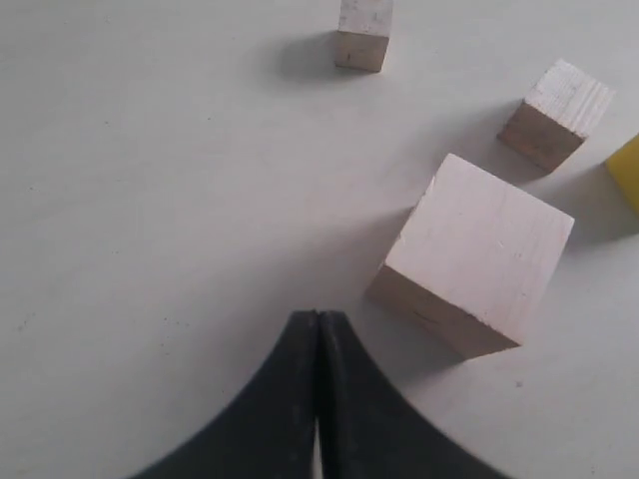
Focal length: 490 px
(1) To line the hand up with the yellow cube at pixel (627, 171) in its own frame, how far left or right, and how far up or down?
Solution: Right by 22.1cm, down by 2.2cm
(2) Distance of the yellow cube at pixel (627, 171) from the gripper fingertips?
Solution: 33.0cm
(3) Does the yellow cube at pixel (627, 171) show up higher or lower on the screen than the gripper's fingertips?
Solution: Higher
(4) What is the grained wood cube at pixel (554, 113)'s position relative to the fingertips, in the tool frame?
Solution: Right by 15.8cm, up by 2.0cm, forward by 23.7cm
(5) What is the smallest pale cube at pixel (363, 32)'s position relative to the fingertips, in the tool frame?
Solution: Right by 3.3cm, up by 7.2cm, forward by 28.8cm
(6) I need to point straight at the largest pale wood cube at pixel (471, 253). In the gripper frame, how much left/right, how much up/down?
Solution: Right by 7.9cm, down by 3.7cm
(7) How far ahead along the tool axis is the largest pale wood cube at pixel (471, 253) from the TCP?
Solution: 13.4cm
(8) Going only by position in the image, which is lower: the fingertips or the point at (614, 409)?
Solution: The point at (614, 409)
